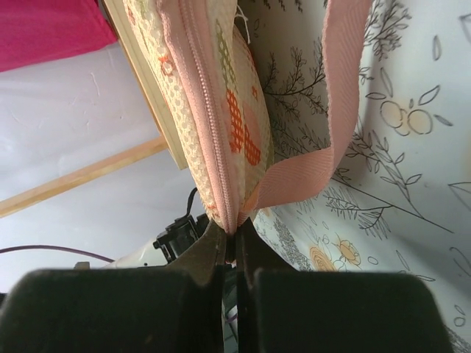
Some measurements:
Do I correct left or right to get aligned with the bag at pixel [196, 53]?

Left

